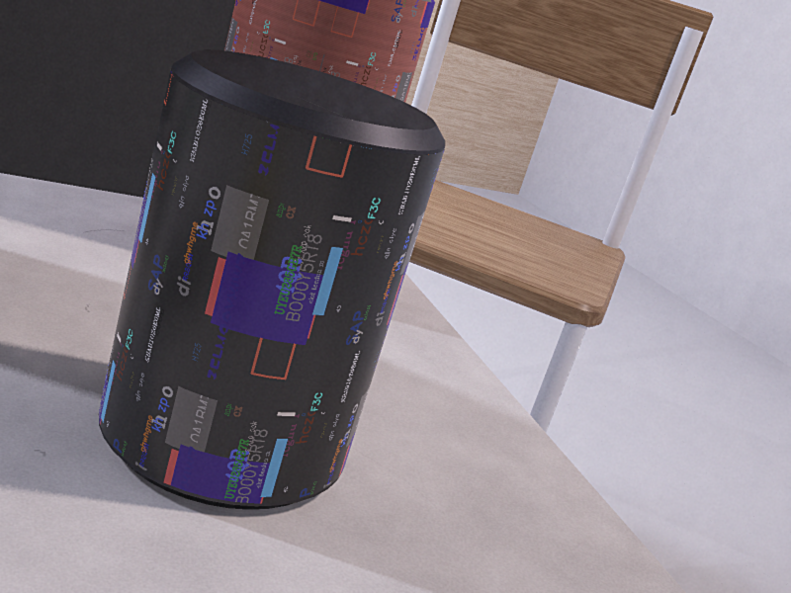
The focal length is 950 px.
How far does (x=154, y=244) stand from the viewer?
0.788 feet

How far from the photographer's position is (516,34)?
1.54 m

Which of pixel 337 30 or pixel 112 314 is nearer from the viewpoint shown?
pixel 112 314

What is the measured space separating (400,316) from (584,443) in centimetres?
159.3

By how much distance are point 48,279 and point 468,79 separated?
351.4 cm

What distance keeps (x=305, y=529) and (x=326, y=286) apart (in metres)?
0.07

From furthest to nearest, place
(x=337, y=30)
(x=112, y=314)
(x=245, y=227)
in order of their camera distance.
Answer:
(x=337, y=30) → (x=112, y=314) → (x=245, y=227)

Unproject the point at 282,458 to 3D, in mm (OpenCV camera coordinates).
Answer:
(-30, 43, 251)

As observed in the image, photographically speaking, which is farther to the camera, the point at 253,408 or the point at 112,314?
the point at 112,314

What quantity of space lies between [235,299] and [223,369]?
0.02 metres

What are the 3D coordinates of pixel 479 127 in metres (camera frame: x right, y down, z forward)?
(0.339, -0.684, 3.863)

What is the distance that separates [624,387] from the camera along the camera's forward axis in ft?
7.57

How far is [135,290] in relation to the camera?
0.25 meters

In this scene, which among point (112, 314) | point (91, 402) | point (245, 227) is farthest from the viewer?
point (112, 314)

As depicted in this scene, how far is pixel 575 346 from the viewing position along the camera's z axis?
1235 mm

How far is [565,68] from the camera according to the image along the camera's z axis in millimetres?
1530

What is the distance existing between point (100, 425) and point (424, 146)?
12.0cm

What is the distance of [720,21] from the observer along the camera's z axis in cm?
322.7

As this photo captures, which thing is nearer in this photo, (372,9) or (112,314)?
(112,314)

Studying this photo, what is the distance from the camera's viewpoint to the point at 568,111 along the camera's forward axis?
12.680 feet

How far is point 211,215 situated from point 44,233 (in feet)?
0.66

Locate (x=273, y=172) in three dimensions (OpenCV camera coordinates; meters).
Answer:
(-0.028, -0.029, 0.221)

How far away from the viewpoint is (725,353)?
9.249 feet
